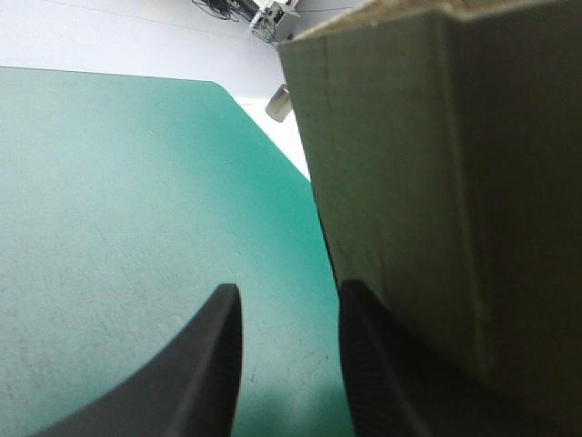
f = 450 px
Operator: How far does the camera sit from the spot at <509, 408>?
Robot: ~6 centimeters.
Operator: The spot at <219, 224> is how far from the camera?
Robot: ~65 centimeters.
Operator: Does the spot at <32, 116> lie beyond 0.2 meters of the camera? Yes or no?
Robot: Yes.
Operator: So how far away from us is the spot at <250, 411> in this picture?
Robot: ~46 centimeters.
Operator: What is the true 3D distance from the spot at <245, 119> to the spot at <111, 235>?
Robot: ~50 centimeters.
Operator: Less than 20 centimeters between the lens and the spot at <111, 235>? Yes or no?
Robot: No.
